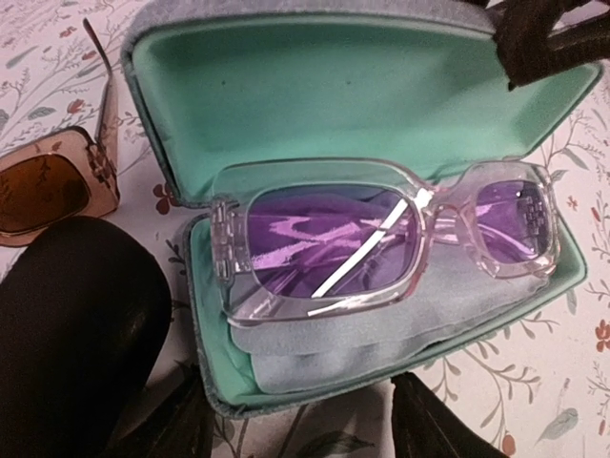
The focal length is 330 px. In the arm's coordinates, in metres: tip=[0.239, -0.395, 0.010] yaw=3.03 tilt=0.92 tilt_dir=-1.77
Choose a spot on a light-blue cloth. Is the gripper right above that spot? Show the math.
Light-blue cloth: pixel (297, 355)
Spot straight below the gripper: (303, 388)
Gap right in the picture ~ -0.002 m
Gap up in the picture ~ 0.011 m
Picture right, in the arm's axes = (cos(yaw), sin(yaw)) = (cos(3.03), sin(3.03)) = (-0.994, 0.111)
Picture up, in the arm's axes = (-sin(yaw), cos(yaw)) = (-0.111, -0.994)
Move = gap right * picture right + gap up * picture up = -0.002 * (-0.994, 0.111) + 0.011 * (-0.111, -0.994) = (0.001, -0.011) m
Goal = tip + move = (0.239, -0.395) + (0.001, -0.011) = (0.240, -0.406) m
Distance to move = sqrt(0.001**2 + (-0.011)**2) = 0.011 m
Lined up (within 0.02 m)? 0.011 < 0.02, so yes
